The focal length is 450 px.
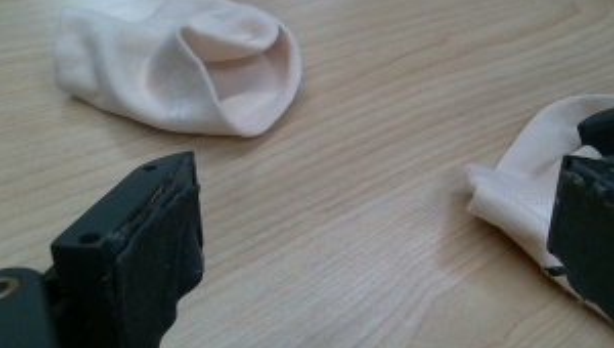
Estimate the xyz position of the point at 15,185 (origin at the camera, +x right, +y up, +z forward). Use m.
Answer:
(-0.104, -0.004, 0.164)

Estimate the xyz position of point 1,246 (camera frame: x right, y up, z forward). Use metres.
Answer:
(-0.098, -0.023, 0.147)

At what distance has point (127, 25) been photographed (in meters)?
0.199

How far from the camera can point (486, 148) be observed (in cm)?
19.9

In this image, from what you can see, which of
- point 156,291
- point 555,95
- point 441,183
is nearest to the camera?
point 156,291

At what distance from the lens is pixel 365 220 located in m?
0.166

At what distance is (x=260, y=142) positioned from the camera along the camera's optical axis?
18.9 centimetres

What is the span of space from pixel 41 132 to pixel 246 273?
0.347ft

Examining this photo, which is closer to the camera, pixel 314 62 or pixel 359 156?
pixel 359 156

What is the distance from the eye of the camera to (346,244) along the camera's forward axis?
15.8 cm

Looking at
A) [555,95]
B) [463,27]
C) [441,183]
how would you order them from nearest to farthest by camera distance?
1. [441,183]
2. [555,95]
3. [463,27]

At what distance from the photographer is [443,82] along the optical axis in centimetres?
23.0

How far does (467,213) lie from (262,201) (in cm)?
8.0

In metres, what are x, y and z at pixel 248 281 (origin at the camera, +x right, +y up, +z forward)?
(-0.019, -0.035, 0.145)

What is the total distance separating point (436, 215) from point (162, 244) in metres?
0.116

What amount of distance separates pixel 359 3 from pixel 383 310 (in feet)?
0.678

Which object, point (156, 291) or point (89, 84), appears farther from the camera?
point (89, 84)

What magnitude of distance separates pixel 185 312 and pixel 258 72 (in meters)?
0.115

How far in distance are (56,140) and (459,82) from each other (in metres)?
0.190

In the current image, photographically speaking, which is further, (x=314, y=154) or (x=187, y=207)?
(x=314, y=154)

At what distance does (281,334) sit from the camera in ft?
0.441

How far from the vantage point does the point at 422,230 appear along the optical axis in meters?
0.165

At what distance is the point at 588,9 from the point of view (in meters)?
0.310
